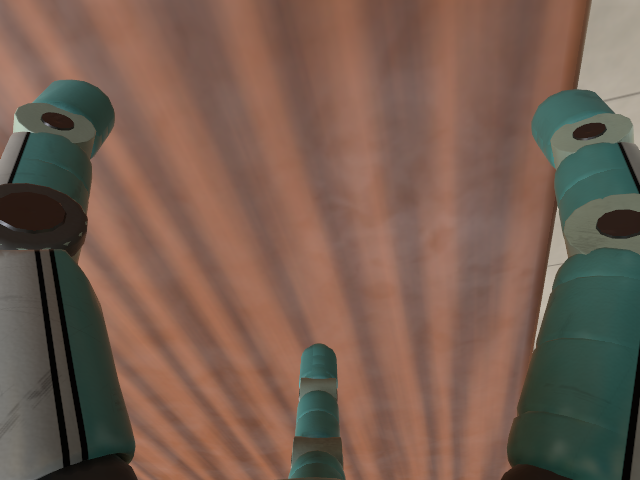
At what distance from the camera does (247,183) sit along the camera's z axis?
8.61 inches

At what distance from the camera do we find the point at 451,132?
7.79 inches

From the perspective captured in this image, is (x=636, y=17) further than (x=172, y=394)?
Yes

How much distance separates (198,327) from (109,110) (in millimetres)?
228

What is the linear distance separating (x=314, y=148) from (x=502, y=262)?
0.512 ft

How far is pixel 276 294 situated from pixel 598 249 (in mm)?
232

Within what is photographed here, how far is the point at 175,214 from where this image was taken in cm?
23.3

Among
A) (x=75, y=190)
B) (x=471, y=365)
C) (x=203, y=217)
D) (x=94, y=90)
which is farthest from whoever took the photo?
(x=471, y=365)

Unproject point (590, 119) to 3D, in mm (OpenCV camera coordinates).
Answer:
(68, -30, 90)

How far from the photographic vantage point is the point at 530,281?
10.46 inches

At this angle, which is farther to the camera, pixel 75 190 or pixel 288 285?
pixel 288 285

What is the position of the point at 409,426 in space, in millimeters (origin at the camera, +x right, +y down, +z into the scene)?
(100, 208, 403)

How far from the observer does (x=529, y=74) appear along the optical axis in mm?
180

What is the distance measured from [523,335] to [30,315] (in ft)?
1.10

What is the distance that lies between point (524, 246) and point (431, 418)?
23.9 centimetres

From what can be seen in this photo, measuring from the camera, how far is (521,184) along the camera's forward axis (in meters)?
0.22

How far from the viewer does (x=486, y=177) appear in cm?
21.4

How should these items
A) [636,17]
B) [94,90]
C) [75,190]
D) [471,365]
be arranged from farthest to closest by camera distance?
[636,17] > [471,365] > [94,90] > [75,190]

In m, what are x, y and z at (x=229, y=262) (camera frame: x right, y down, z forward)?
(-0.064, 0.016, 0.257)

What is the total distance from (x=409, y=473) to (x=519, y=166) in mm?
446

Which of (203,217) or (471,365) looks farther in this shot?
(471,365)

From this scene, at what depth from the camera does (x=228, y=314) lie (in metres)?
0.29

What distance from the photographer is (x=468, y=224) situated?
0.23 meters
